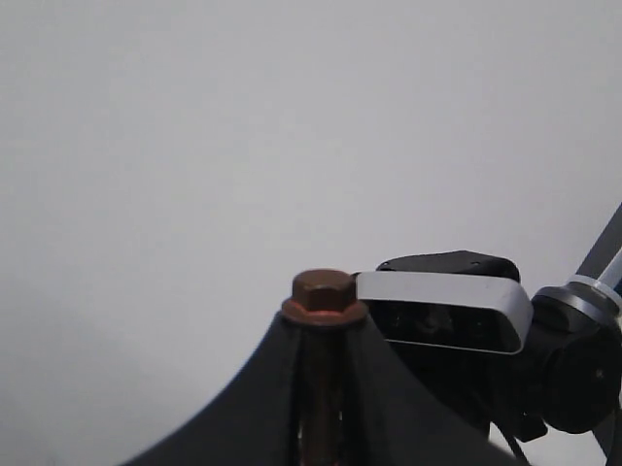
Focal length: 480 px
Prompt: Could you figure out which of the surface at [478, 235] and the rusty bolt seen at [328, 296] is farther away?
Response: the surface at [478, 235]

